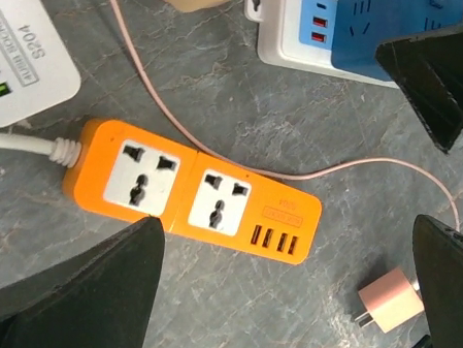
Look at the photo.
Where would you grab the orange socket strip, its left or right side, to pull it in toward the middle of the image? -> Right.
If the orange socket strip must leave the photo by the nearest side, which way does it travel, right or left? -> Left.
